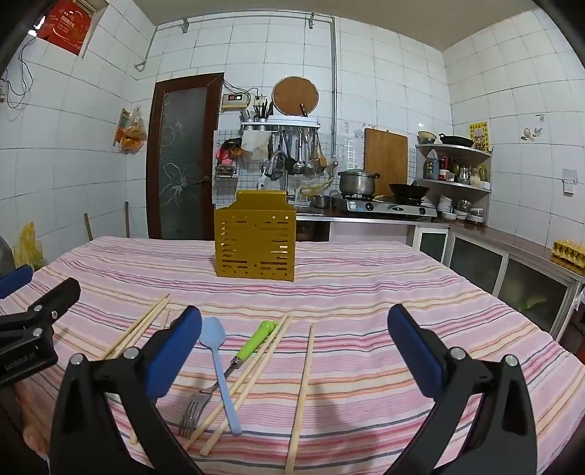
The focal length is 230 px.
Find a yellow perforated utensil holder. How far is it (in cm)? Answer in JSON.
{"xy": [256, 228], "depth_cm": 39.9}
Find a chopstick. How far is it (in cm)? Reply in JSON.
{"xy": [301, 405], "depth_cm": 15.6}
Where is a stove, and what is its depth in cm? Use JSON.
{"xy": [405, 208], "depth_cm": 133.7}
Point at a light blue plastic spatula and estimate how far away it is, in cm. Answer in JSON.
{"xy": [212, 337], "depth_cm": 23.2}
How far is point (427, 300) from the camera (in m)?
0.320
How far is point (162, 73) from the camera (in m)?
1.343
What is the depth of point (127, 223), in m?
1.622
